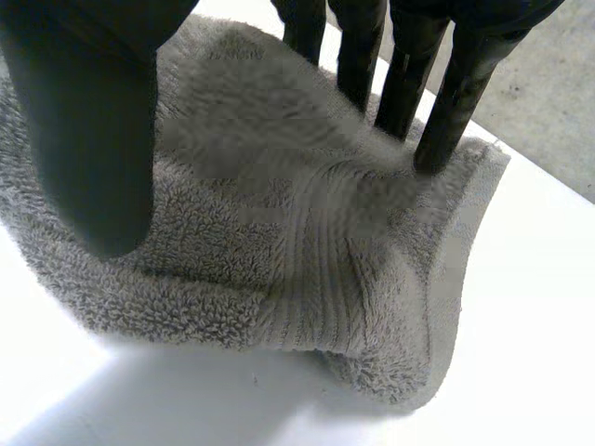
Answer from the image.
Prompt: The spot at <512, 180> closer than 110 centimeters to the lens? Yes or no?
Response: yes

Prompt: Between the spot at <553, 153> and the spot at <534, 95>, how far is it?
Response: That's roughly 103 millimeters.

